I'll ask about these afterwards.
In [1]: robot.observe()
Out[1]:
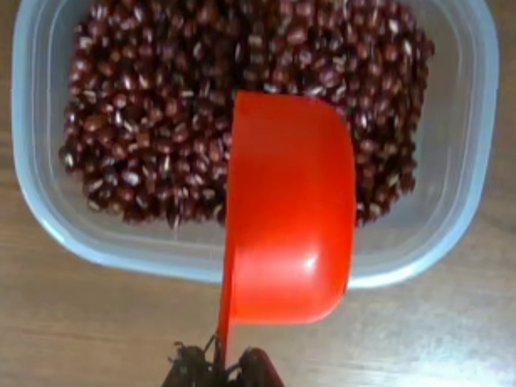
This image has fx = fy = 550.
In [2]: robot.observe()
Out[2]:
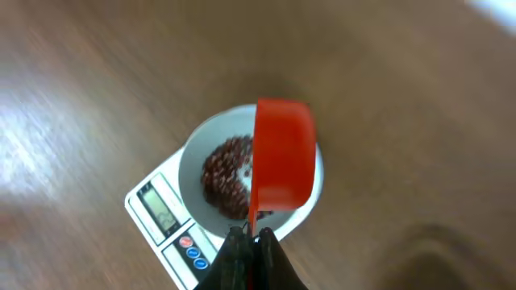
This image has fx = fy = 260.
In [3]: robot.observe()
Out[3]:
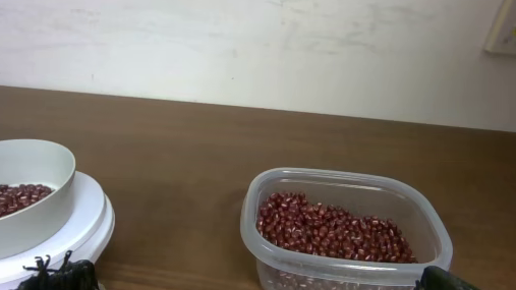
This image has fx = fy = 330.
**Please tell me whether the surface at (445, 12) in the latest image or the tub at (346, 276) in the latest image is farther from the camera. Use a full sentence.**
When the surface at (445, 12) in the latest image and the tub at (346, 276) in the latest image are compared by camera distance, the farther is the surface at (445, 12) in the latest image.

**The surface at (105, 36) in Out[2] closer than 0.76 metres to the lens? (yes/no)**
yes

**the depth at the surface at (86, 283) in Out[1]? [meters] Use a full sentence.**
From the lens, the surface at (86, 283) in Out[1] is about 0.273 metres away.

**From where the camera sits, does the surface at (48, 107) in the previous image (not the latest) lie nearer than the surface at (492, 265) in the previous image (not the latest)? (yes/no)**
no

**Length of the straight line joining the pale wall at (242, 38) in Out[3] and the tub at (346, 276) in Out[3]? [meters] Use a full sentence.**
In the real scene, the pale wall at (242, 38) in Out[3] and the tub at (346, 276) in Out[3] are separated by 0.453 metres, point to point.

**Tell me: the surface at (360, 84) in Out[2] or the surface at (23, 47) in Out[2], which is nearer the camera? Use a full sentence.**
Of the surface at (360, 84) in Out[2] and the surface at (23, 47) in Out[2], nearest the camera position is the surface at (360, 84) in Out[2].

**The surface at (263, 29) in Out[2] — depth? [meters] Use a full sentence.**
The estimated depth of the surface at (263, 29) in Out[2] from the camera is 0.364 metres.

